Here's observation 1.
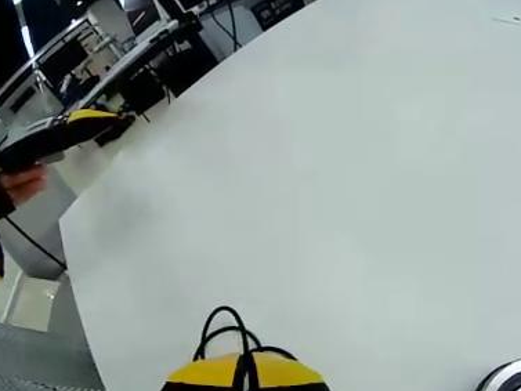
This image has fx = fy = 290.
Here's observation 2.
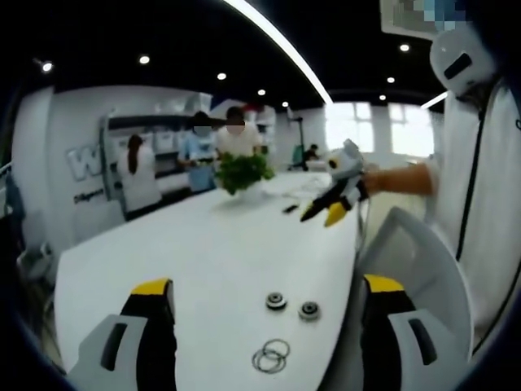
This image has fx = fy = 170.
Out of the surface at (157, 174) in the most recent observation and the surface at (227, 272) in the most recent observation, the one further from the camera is the surface at (157, 174) in the most recent observation.
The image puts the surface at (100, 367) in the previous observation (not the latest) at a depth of one hundred sixty millimetres.
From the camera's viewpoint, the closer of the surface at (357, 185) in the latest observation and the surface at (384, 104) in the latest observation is the surface at (357, 185) in the latest observation.
